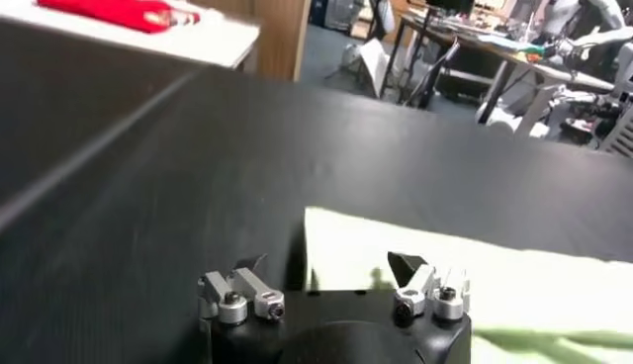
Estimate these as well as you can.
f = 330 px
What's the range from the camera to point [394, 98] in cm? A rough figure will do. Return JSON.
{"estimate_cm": 325}
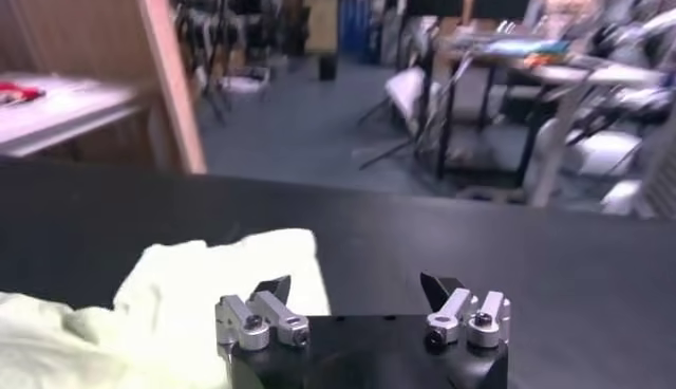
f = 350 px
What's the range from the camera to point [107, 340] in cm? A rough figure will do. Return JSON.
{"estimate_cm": 23}
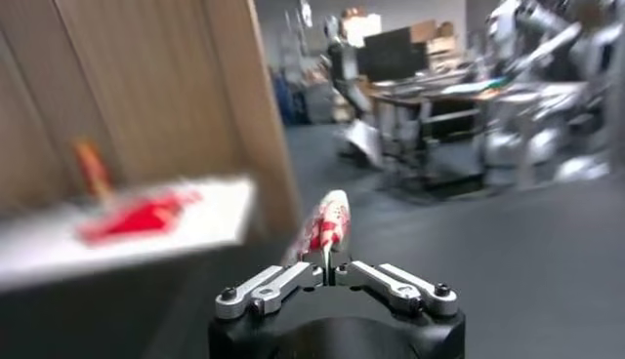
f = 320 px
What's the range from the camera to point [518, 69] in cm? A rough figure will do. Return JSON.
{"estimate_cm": 236}
